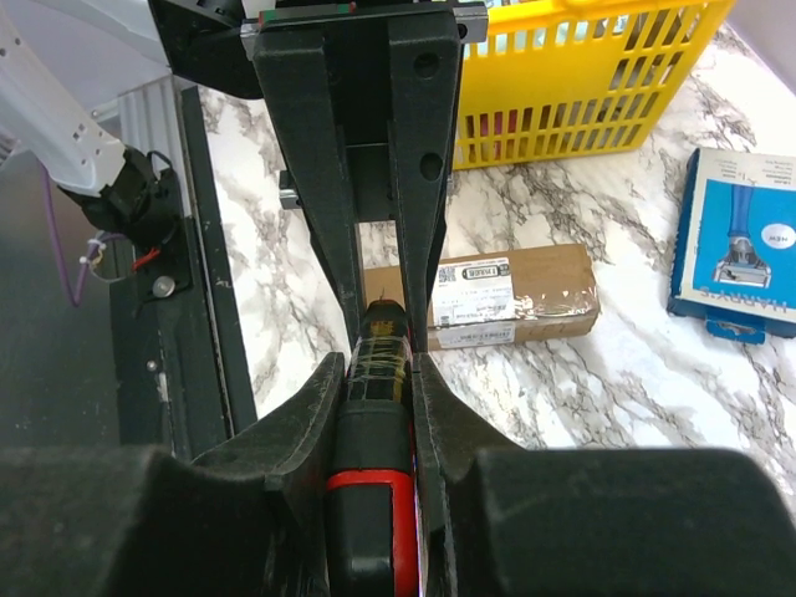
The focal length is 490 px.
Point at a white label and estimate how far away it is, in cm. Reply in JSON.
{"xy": [474, 291], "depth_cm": 46.4}
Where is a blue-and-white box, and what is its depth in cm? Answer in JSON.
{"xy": [734, 273], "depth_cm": 47.8}
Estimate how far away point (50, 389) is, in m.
0.59
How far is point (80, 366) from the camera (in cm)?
59.9
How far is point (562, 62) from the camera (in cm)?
43.4
